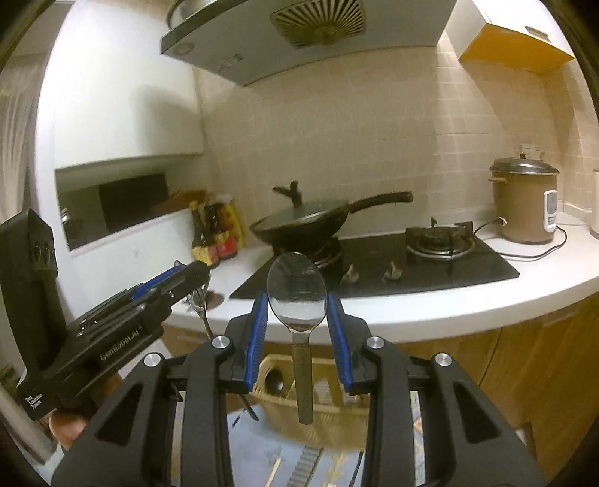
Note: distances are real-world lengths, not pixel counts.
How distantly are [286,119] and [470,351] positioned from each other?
1.009 m

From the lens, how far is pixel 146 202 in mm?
1030

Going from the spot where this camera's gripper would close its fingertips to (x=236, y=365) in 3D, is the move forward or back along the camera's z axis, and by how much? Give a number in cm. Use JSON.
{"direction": "back", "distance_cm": 5.6}

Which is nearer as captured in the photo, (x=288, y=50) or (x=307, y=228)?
(x=307, y=228)

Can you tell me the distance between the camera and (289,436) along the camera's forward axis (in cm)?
28.1

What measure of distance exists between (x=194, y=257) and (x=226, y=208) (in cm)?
26.3

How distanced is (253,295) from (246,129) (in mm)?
761

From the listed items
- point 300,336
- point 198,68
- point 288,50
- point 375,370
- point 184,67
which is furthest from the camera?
point 198,68

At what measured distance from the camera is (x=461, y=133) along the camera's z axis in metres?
0.666

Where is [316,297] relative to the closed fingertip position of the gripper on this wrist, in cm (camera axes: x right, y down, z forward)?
(0.9, -0.6, 0.1)

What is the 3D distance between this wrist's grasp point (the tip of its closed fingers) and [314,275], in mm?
21

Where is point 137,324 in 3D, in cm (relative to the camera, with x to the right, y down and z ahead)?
(-7.9, 3.9, 8.8)

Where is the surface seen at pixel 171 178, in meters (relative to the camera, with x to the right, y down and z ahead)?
(-0.725, -0.371, 1.140)

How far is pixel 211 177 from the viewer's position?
1062 mm

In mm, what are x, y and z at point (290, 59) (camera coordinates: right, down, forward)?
(-32, -758, 723)

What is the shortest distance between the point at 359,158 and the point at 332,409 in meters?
0.847

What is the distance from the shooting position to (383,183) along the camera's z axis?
0.846 meters

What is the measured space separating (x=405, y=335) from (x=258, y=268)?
1.676 ft

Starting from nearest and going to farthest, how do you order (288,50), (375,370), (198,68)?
(375,370) < (288,50) < (198,68)

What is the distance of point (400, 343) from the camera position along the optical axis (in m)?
0.373

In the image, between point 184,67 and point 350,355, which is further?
point 184,67

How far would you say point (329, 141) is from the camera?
0.854 meters

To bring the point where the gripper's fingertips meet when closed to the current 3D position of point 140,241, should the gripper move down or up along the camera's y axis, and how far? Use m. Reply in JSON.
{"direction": "up", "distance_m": 0.045}

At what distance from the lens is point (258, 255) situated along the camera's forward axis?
93.1 cm

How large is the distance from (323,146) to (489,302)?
79.4 centimetres

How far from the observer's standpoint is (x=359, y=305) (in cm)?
43.9

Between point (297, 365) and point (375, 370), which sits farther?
point (297, 365)
